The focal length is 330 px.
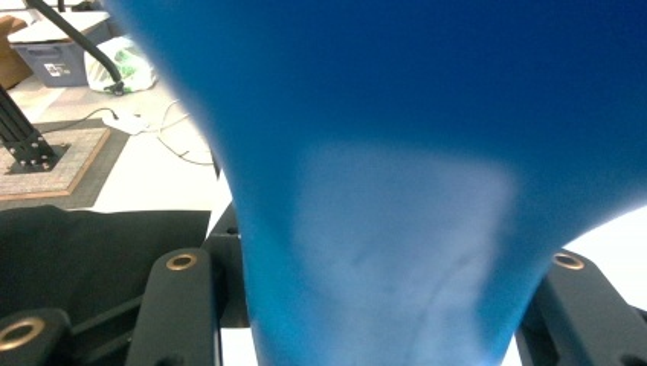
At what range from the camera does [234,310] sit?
8.3 cm

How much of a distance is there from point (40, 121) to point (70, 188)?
2.843ft

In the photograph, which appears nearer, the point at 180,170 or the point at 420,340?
the point at 420,340

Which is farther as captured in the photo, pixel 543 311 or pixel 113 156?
pixel 113 156

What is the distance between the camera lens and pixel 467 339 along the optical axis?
68mm

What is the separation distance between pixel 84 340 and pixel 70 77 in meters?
2.893

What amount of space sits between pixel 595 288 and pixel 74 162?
193.9cm

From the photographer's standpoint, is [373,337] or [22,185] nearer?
[373,337]

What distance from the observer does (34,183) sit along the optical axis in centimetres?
146.8

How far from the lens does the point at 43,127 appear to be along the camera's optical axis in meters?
1.895

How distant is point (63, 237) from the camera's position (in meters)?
0.392

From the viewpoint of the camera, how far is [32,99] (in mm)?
2204

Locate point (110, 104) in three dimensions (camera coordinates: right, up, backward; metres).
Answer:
(-1.309, 0.483, -2.031)

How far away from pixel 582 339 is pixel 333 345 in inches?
1.74

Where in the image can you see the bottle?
[395,153]

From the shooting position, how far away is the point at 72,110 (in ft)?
6.644

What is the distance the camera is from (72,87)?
2.299m

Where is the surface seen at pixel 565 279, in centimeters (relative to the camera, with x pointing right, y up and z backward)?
(5.0, -2.0, -6.8)
